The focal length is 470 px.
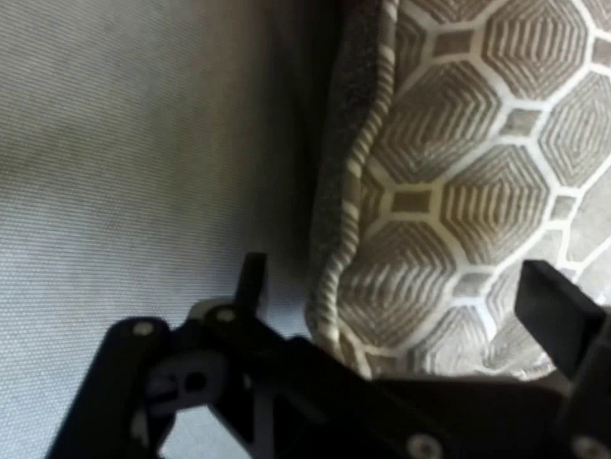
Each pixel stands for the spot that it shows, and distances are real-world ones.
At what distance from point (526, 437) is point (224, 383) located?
0.068 meters

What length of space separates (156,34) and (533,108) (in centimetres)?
14.8

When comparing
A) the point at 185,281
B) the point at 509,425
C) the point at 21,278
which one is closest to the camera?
the point at 509,425

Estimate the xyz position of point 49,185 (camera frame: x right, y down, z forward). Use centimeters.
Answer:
(-9.0, -1.5, 16.2)

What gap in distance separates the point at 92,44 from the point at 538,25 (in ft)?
0.533

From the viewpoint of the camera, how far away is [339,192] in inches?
6.63

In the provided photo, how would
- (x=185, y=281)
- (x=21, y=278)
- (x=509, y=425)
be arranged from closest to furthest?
(x=509, y=425), (x=21, y=278), (x=185, y=281)

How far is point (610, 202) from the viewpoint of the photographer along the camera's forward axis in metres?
0.202

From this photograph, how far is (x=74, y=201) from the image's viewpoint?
0.168 meters

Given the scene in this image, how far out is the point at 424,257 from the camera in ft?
0.518

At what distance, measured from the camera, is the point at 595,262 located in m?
0.212

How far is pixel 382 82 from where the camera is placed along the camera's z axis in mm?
169

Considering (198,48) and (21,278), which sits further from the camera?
(198,48)

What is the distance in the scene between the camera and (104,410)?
3.26 inches

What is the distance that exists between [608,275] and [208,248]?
0.193 m

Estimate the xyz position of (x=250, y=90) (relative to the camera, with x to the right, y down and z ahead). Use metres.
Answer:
(-0.027, -0.068, 0.229)

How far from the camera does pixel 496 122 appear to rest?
0.165 meters

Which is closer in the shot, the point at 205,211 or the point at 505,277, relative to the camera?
the point at 505,277

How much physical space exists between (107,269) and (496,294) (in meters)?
0.147

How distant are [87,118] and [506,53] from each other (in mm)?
153

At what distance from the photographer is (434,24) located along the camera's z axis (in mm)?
169

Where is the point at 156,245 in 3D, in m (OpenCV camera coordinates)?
(-0.062, 0.007, 0.194)
